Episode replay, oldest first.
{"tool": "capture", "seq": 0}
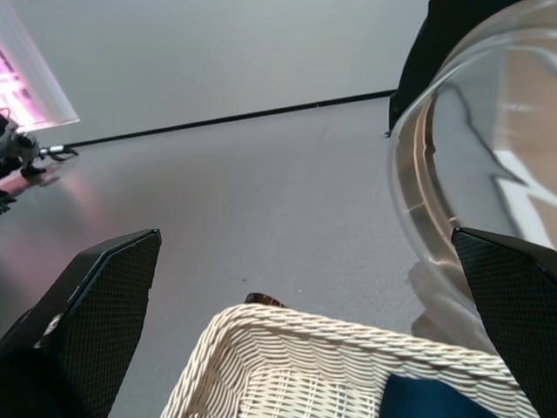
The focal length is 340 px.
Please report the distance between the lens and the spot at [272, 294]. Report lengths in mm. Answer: 875 millimeters
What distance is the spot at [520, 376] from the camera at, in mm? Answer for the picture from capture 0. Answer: 78 millimeters
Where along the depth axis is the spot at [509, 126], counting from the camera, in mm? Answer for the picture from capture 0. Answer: 275 millimeters
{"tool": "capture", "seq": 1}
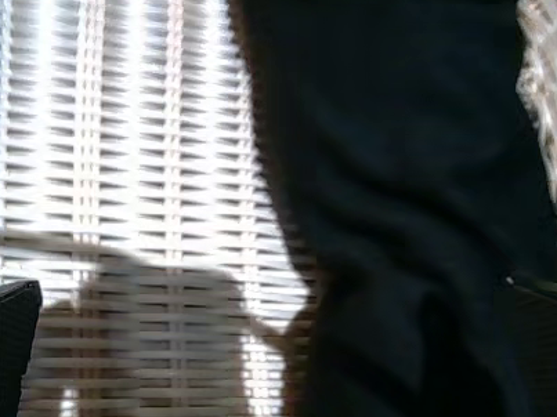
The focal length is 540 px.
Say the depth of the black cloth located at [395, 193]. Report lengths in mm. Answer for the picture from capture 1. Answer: 144 millimeters
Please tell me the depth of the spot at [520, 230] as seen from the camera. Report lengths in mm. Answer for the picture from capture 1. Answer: 146 millimeters
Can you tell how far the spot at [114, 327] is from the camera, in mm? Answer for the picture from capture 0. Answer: 77 millimeters
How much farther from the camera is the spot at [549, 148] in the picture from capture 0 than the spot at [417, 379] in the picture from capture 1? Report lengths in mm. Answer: 115 millimeters
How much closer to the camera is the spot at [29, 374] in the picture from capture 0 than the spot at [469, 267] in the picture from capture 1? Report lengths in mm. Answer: 82 millimeters
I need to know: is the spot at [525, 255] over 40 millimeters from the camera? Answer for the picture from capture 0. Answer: Yep
